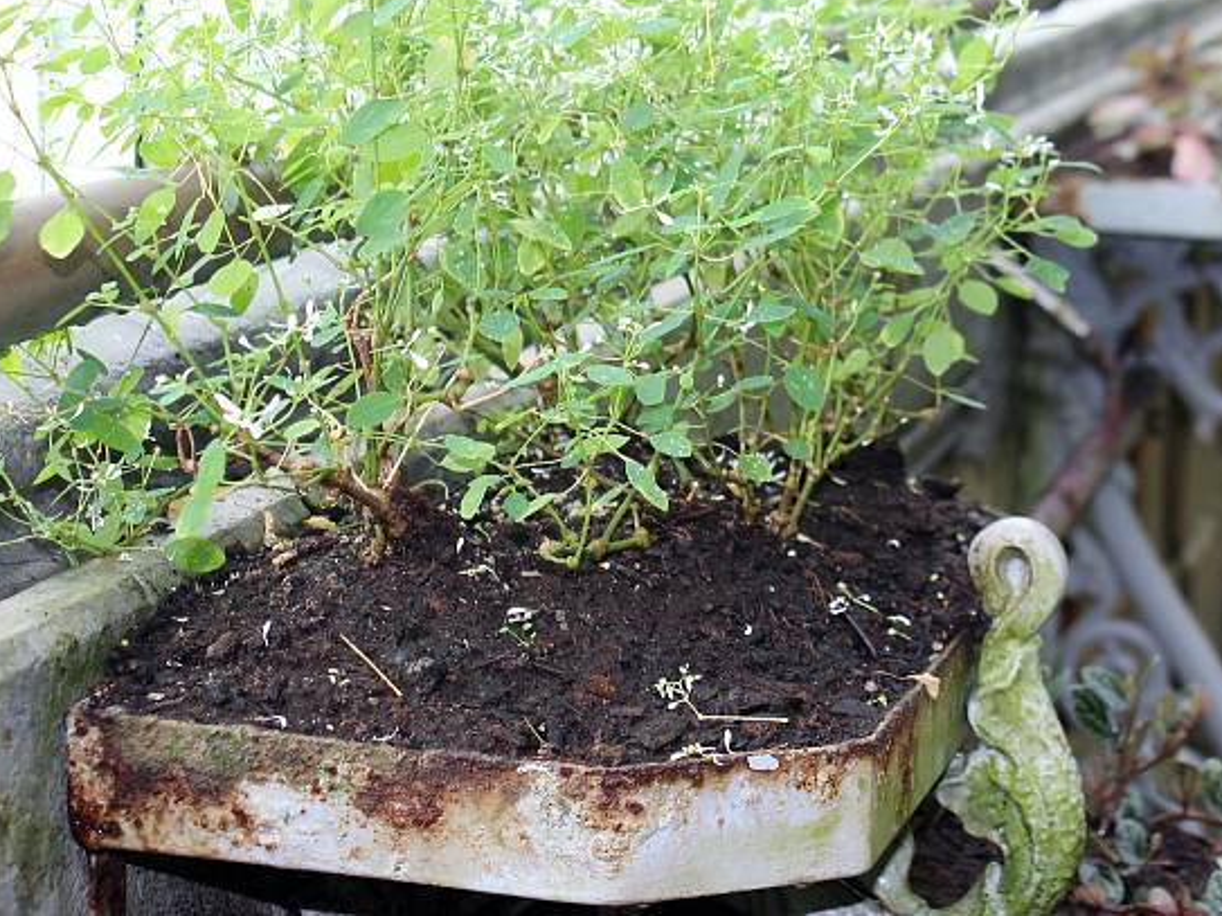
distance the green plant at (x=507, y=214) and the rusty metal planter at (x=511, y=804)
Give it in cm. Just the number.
24
